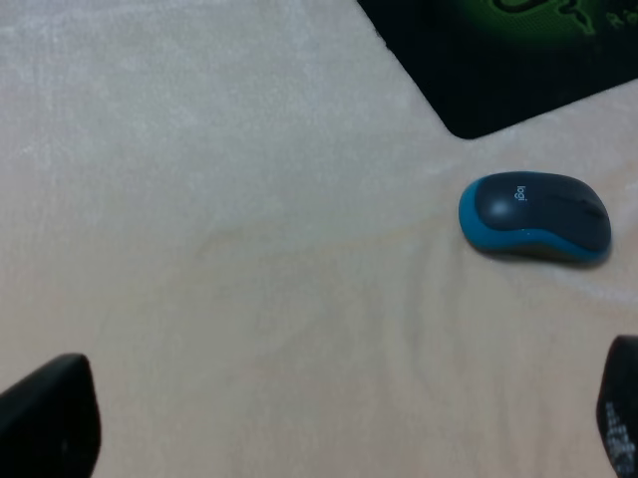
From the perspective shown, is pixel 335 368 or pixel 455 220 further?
pixel 455 220

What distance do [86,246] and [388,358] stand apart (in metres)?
0.203

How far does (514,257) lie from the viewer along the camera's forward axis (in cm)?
39.5

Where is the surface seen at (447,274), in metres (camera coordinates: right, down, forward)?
(0.078, 0.020, 0.387)

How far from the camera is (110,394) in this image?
0.100m

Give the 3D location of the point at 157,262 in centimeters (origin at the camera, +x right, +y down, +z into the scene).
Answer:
(-10.6, 1.2, 38.4)

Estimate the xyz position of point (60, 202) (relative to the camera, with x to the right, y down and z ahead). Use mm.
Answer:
(-175, -27, 403)

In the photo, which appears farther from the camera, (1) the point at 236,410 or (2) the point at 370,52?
(2) the point at 370,52

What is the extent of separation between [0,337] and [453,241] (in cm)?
28.3

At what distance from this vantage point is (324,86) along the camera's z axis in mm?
464

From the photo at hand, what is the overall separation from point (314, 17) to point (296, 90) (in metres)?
0.082

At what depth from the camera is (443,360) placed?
1.175ft

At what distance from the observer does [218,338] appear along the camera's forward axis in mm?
360

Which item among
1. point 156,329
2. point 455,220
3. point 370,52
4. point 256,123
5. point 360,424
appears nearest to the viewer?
point 360,424

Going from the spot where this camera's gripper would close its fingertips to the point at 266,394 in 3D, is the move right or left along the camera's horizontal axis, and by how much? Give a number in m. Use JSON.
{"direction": "left", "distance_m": 0.036}

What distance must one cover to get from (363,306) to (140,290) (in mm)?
138

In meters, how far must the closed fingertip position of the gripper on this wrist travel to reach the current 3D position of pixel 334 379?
0.231

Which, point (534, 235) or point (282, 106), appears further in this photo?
point (282, 106)

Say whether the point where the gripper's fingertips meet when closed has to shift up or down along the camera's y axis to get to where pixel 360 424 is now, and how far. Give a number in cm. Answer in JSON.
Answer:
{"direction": "down", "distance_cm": 7.1}

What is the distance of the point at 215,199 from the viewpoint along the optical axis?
409 mm

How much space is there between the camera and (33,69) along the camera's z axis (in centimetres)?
46.3

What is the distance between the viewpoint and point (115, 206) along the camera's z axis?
403mm

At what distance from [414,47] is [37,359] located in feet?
1.160

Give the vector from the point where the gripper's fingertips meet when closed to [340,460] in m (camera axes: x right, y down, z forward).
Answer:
(0.005, 0.087, 0.204)

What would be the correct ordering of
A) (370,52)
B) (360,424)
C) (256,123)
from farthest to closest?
(370,52) → (256,123) → (360,424)

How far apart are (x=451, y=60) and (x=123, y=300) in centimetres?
30.7

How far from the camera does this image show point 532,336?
368 millimetres
